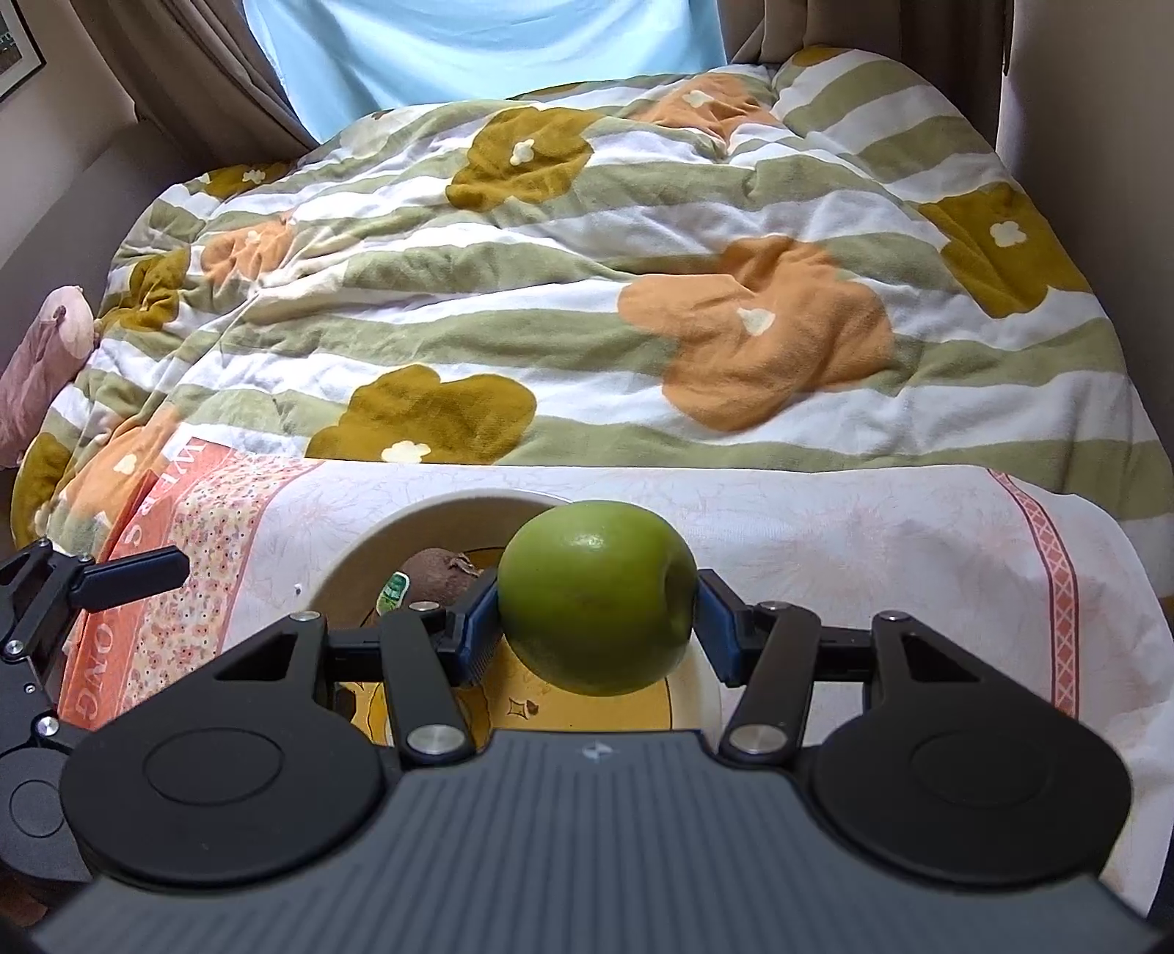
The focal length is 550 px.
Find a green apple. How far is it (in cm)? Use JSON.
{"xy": [596, 581], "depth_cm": 11.1}
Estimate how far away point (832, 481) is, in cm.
26.2
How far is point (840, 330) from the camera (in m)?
0.487
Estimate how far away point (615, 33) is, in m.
0.986
